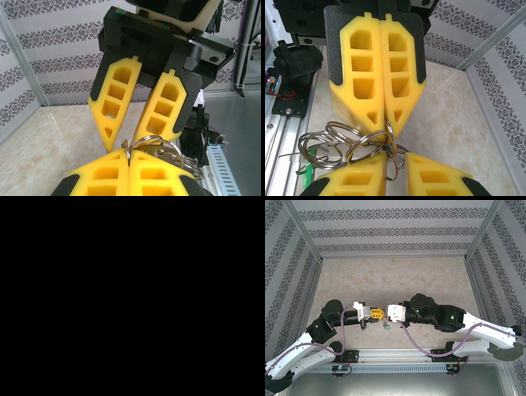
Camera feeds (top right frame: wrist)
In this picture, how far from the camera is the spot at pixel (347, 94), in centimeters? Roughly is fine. approx. 7 centimeters
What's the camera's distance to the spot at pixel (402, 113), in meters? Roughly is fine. approx. 0.08 meters
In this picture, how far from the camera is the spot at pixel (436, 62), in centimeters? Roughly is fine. approx. 89 centimeters
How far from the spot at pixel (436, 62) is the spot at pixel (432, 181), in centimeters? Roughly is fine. approx. 88 centimeters
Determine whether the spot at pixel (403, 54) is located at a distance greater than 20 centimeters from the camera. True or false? false
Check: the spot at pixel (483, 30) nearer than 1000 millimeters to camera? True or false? true
